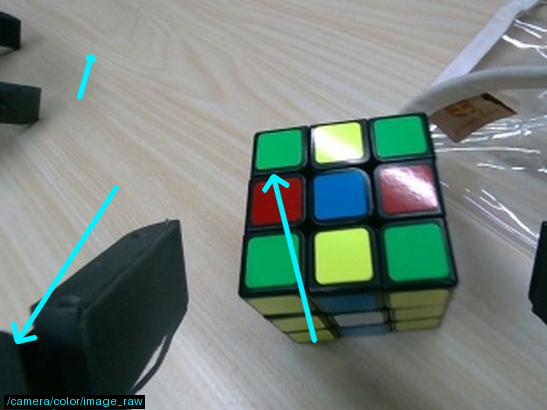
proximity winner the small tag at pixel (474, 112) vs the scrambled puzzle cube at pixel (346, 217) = The scrambled puzzle cube
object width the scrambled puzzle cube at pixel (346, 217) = 5.4 cm
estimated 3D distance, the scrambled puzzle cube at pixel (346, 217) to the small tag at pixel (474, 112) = 8.0 cm
